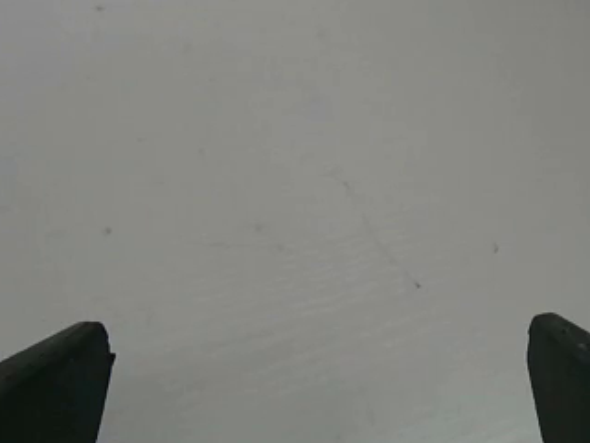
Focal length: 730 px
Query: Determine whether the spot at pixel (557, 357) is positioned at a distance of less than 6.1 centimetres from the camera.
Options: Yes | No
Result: No
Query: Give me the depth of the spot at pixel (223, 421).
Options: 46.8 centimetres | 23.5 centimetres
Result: 23.5 centimetres
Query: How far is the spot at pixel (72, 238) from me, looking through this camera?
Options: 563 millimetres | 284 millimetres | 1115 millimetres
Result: 284 millimetres
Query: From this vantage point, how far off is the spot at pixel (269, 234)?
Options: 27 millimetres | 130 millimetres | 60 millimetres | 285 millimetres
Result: 285 millimetres
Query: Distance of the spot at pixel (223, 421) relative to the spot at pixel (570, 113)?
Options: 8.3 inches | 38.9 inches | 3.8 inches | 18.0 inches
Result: 8.3 inches
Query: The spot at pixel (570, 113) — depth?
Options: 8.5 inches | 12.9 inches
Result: 12.9 inches
